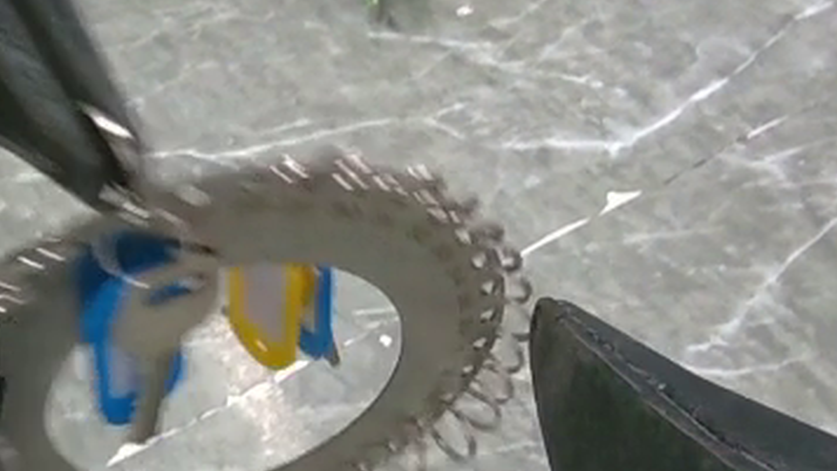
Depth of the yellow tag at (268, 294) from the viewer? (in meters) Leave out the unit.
0.195
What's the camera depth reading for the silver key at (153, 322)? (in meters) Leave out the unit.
0.184
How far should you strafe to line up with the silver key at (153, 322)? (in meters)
left: 0.023
